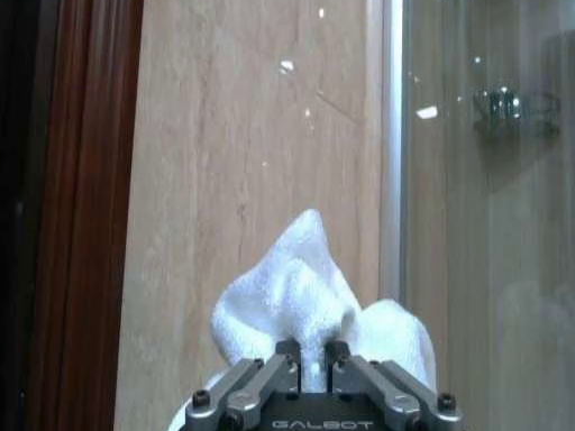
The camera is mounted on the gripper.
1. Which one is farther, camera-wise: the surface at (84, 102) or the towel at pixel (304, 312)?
the surface at (84, 102)
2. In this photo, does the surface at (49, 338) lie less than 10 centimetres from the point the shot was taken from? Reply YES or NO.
NO
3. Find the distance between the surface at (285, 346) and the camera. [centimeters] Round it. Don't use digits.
nineteen centimetres
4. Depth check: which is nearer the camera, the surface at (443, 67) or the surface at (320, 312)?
the surface at (320, 312)
